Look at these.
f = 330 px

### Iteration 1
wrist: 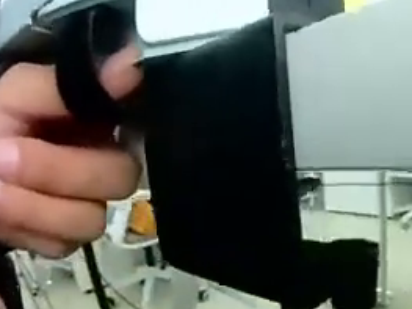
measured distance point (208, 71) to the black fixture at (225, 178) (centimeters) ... 2.2
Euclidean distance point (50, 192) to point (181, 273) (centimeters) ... 61.9

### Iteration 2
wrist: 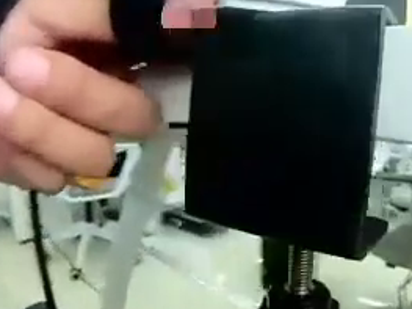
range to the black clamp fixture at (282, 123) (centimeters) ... 7.3
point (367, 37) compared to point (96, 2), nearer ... point (367, 37)
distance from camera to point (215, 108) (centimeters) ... 8.6

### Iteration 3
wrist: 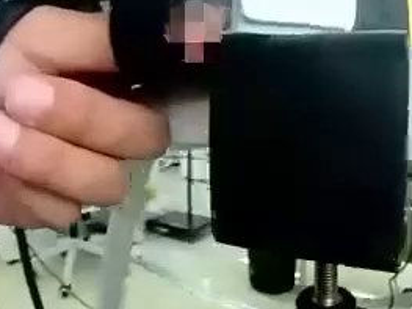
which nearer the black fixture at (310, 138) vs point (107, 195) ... black fixture at (310, 138)
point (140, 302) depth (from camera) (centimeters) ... 131.7

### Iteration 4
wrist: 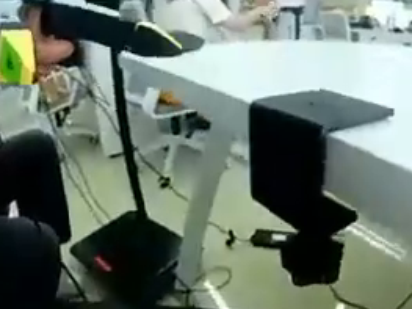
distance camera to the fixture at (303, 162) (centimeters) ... 13.1
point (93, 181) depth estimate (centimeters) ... 185.5
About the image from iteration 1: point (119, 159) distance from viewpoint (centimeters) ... 11.8
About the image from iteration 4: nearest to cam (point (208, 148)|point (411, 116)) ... point (411, 116)
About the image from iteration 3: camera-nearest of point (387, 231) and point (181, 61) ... point (387, 231)
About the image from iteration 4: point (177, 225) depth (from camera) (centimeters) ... 135.5
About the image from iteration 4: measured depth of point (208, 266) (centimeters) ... 112.2
